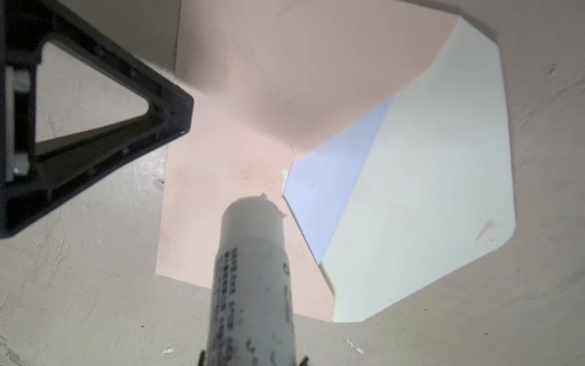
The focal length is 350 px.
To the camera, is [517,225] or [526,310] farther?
[526,310]

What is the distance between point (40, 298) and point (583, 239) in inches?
12.55

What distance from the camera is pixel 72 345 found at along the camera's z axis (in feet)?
0.786

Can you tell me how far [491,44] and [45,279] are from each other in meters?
0.274

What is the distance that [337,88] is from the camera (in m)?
0.161

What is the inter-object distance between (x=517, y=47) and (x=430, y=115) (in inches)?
1.50

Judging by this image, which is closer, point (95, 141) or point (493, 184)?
point (95, 141)

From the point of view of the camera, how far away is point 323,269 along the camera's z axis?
0.662 feet

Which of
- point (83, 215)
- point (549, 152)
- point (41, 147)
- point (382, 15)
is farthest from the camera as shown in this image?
point (83, 215)

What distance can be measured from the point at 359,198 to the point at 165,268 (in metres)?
0.120

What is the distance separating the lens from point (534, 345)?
219 mm

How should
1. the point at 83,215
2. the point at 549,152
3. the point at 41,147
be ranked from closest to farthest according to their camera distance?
the point at 41,147, the point at 549,152, the point at 83,215

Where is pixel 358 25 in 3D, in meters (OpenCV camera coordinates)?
(0.026, -0.060, 0.150)

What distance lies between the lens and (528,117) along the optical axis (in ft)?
0.544

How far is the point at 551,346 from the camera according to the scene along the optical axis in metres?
0.219

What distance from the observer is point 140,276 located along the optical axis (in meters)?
0.210

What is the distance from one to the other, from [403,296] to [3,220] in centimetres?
19.1

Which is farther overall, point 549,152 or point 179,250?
point 179,250

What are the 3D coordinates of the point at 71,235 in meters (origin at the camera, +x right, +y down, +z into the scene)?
(-0.135, 0.030, 0.199)

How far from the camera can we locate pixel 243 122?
16.8 cm

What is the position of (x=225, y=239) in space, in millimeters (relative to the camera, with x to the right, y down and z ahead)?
(-22, 17, 112)

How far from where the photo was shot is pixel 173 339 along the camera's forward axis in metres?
0.231

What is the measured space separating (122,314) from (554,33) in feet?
0.871
